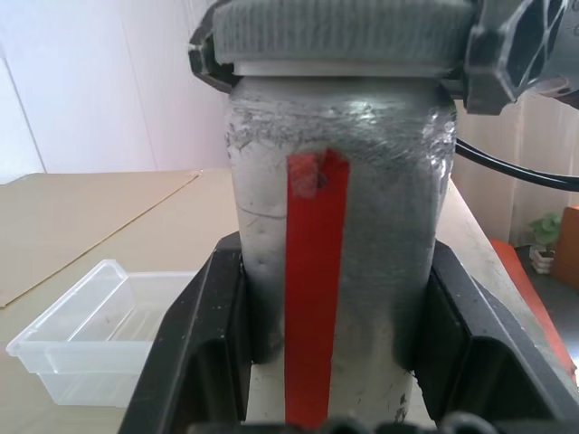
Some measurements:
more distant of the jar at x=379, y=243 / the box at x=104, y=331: the box
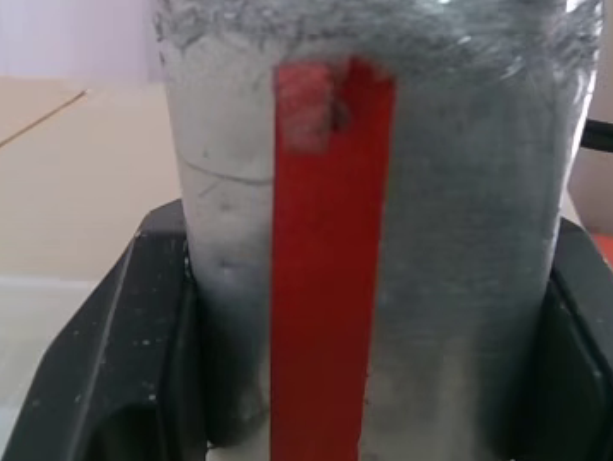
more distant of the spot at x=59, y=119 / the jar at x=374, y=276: the spot at x=59, y=119
